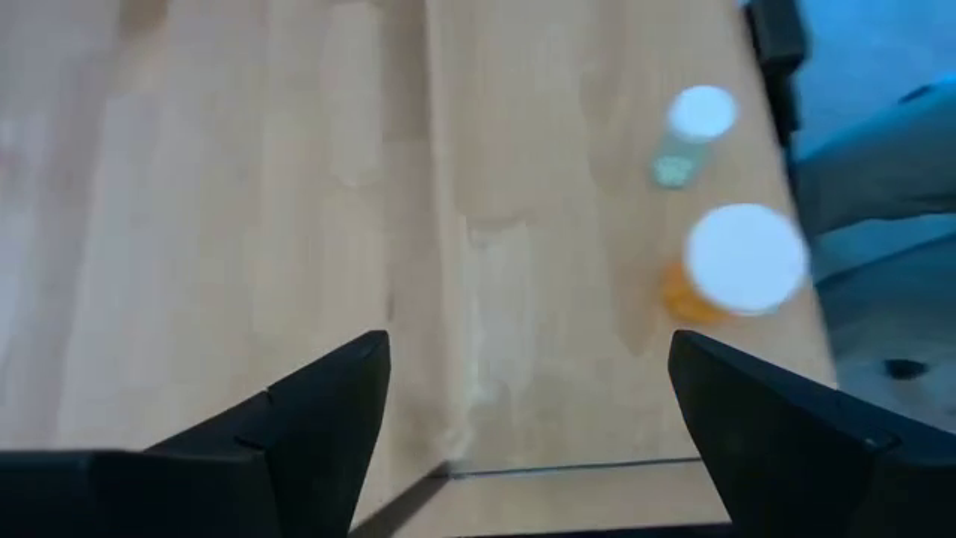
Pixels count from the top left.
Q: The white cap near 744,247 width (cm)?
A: 4.4
